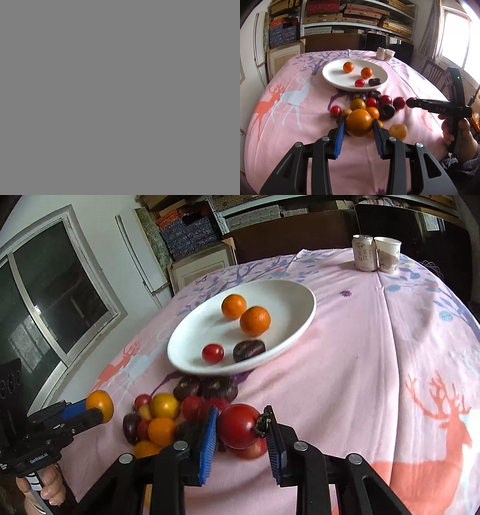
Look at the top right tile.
the yellow-orange tomato seen at column 359, row 122 grip opening (meters): 0.033
